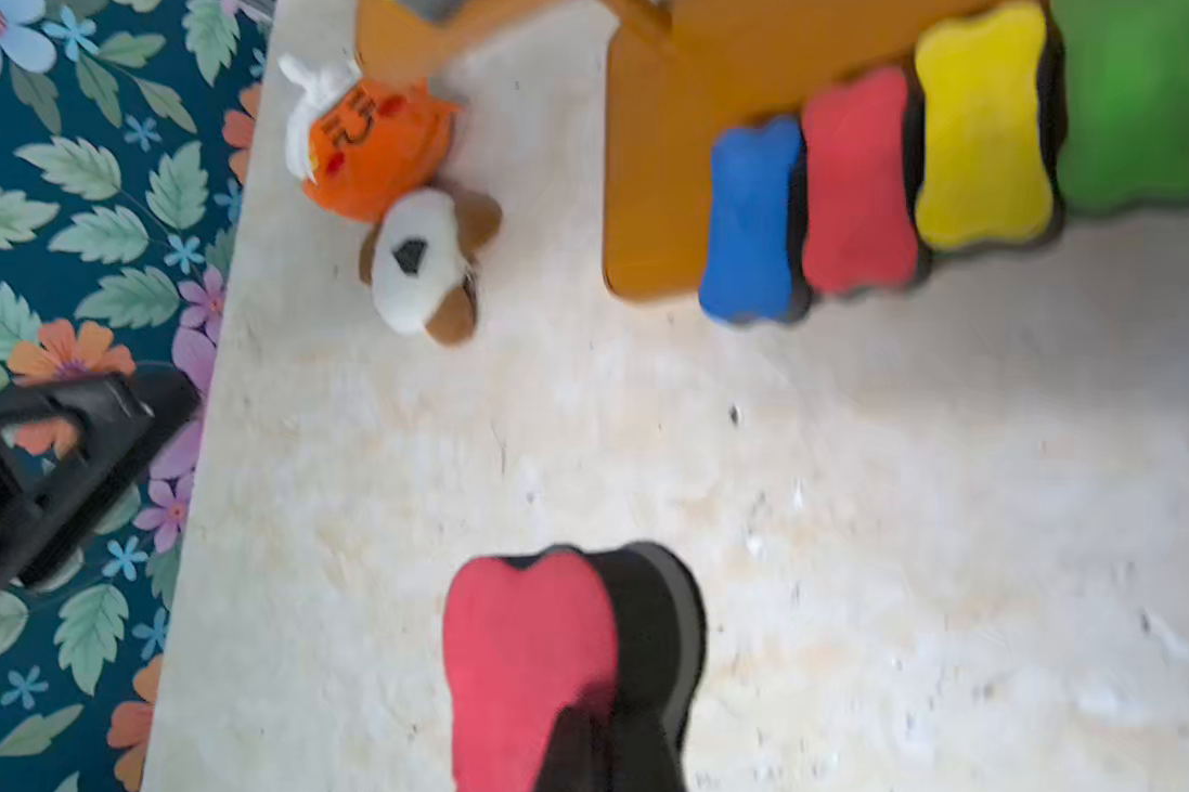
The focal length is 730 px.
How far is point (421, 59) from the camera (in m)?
0.222
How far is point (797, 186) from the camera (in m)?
0.260
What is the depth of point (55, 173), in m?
0.609
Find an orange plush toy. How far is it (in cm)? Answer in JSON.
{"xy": [376, 140], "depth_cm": 40.9}
